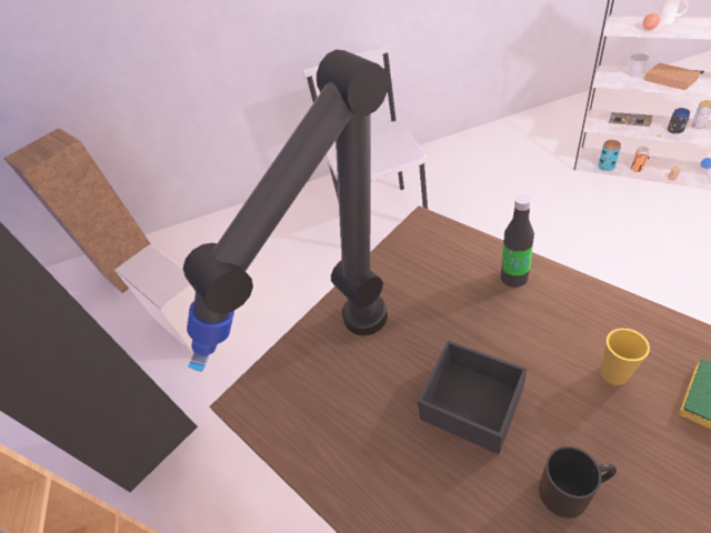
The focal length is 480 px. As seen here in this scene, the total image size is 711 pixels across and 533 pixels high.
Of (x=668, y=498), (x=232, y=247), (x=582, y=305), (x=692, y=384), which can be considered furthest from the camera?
(x=582, y=305)

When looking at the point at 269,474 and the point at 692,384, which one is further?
the point at 269,474

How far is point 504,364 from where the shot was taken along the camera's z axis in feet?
2.831

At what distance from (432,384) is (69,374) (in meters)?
1.182

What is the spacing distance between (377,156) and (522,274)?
56.44 inches

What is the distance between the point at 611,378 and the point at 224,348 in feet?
5.877

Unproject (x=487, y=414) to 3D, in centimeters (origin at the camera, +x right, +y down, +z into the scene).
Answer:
(24.2, 27.3, 87.5)

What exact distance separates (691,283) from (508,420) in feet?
5.827

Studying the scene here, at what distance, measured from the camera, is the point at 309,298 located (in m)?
2.394

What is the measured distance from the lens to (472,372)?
3.071 ft

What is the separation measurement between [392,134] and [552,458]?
6.406 ft

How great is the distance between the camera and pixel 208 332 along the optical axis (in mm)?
737

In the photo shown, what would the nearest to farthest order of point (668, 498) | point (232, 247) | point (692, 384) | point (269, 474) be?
1. point (232, 247)
2. point (668, 498)
3. point (692, 384)
4. point (269, 474)

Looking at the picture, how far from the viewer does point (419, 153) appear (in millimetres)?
2280

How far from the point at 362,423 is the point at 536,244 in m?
1.766

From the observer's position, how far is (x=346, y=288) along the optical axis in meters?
0.949

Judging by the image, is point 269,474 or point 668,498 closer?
point 668,498

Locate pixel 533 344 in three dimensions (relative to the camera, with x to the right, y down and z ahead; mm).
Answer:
(359, 158, 958)

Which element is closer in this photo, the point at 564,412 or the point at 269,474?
the point at 564,412

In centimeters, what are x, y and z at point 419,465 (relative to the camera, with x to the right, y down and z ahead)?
(11.2, 35.1, 83.7)

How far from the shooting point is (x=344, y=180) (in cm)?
79.6

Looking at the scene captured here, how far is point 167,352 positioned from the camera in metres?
2.314

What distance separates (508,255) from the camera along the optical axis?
3.286ft
